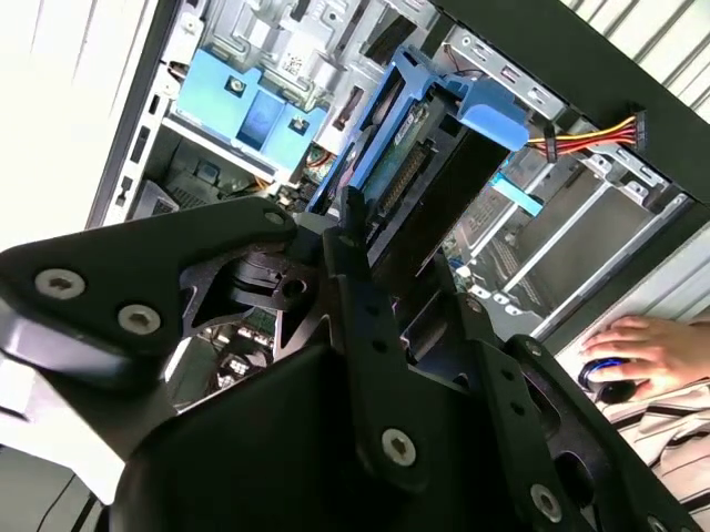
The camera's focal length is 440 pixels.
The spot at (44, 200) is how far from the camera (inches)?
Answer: Roughly 19.1 inches.
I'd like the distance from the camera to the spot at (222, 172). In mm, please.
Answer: Roughly 453 millimeters.
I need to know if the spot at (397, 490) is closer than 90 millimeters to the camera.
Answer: Yes.
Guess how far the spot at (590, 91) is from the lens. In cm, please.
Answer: Roughly 25.0 centimeters.
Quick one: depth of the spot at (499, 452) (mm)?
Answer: Roughly 75 millimeters.
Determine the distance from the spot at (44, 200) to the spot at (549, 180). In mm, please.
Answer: Roughly 549 millimeters.
